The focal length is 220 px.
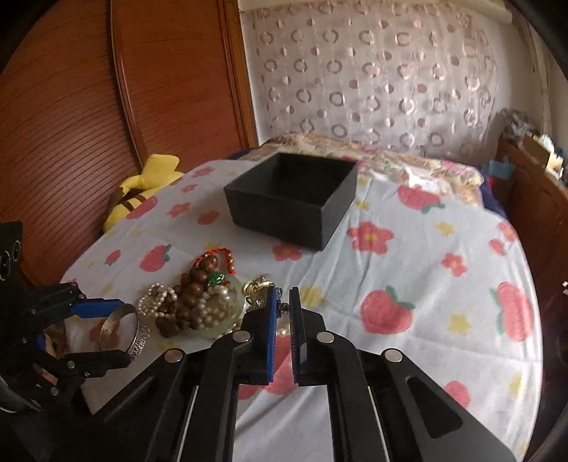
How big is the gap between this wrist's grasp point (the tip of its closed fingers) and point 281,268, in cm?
9.1

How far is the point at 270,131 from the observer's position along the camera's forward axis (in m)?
2.159

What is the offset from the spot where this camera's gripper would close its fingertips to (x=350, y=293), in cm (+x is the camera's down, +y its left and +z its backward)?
(1.2, -6.0, -5.8)

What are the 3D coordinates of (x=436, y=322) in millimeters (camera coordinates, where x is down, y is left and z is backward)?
(72, -135, -147)

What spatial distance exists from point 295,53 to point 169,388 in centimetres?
226.9

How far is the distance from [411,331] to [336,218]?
143mm

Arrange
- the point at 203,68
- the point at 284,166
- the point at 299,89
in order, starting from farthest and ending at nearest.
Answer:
the point at 299,89, the point at 203,68, the point at 284,166

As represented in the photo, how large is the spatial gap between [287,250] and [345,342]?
0.168 meters

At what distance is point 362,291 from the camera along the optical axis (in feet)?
0.612

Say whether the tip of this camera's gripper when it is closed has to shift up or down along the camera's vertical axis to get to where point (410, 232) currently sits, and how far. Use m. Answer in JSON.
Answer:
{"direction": "up", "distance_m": 0.045}

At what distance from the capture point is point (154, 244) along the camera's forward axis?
278 millimetres

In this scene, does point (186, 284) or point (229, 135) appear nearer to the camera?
point (186, 284)

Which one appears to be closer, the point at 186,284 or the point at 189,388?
the point at 189,388

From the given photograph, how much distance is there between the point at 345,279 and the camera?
0.200 m

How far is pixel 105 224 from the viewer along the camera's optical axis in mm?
536

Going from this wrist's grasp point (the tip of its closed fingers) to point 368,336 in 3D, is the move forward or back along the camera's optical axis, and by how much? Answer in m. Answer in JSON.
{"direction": "forward", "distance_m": 0.024}

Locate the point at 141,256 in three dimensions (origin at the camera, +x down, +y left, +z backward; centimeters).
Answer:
(2.4, 19.9, -26.1)

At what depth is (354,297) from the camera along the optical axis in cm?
18.3

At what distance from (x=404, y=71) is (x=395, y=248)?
1.909m

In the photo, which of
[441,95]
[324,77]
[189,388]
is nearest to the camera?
[189,388]

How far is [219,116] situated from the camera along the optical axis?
106.2 cm

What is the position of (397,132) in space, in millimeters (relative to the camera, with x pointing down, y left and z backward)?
(-958, -1017, -1589)

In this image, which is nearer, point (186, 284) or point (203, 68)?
point (186, 284)

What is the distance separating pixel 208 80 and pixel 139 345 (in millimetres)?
1235

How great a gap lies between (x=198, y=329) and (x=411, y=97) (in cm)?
206.9

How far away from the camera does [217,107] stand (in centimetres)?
102.2

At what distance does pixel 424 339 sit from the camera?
0.139 m
